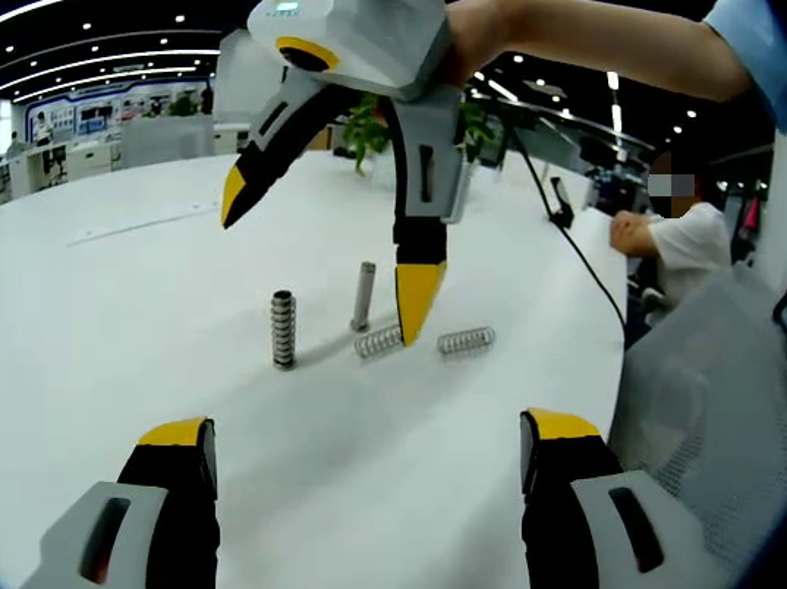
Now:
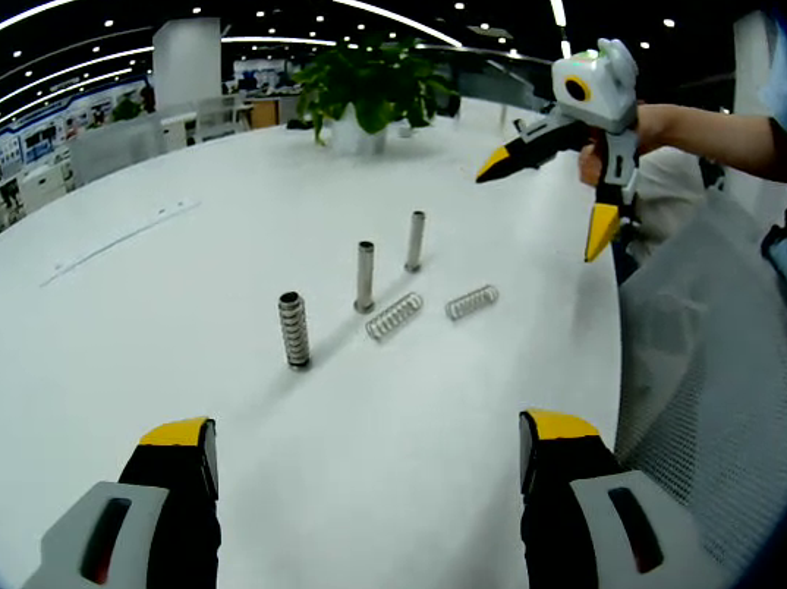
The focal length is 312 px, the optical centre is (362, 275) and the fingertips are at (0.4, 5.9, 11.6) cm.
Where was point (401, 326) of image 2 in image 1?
[390, 350]
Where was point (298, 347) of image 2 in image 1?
[285, 346]
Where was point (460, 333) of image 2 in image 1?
[449, 367]
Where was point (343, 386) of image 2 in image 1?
[321, 392]
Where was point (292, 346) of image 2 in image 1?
[279, 343]
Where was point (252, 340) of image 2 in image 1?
[246, 335]
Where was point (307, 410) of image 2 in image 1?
[279, 407]
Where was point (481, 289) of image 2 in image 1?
[478, 329]
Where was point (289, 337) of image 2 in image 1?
[277, 334]
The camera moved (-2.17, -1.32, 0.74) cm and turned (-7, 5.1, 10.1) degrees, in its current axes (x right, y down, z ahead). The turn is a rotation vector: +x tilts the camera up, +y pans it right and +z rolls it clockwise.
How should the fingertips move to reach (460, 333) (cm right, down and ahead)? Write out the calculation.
Match in image 1: (449, 367)
Lens distortion: small
With the camera's turn undone = (449, 367) rotated by (7, -5.1, -10.1) degrees = (429, 312)
Disparity in x = 429 - 460 = -31 px
Pixels from centre = 429 - 362 = 67 px
Depth = (focal length * move right - pixels from centre * move ahead) / disparity = (312 * (-2.17) - 67 * 0.74) / (-31) = (-677.04 - 49.58) / (-31) = -726.62 / (-31) = 23.4 cm
Right of the camera ≈ 7.8 cm
Down from the camera ≈ 4.6 cm
From the fingertips = (right, down, depth) - fingertips = (7.8, 4.6, 23.4) - (0.4, 5.9, 11.6) = (7.4, -1.3, 11.8) cm
Is that point where the fingertips would close? no
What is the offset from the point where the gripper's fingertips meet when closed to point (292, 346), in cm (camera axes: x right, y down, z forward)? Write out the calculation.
Match in image 1: (279, 343)
Lens distortion: small
With the camera's turn undone = (279, 343) rotated by (7, -5.1, -10.1) degrees = (261, 321)
Disparity in x = 261 - 292 = -31 px
Pixels from centre = 261 - 362 = -101 px
Depth = (focal length * move right - pixels from centre * move ahead) / disparity = (312 * (-2.17) - (-101) * 0.74) / (-31) = (-677.04 - (-74.74)) / (-31) = -602.3 / (-31) = 19.4 cm
Right of the camera ≈ -4.5 cm
Down from the camera ≈ 4.6 cm
From the fingertips = (right, down, depth) - fingertips = (-4.5, 4.6, 19.4) - (0.4, 5.9, 11.6) = (-4.9, -1.3, 7.8) cm
Is that point where the fingertips would close? no
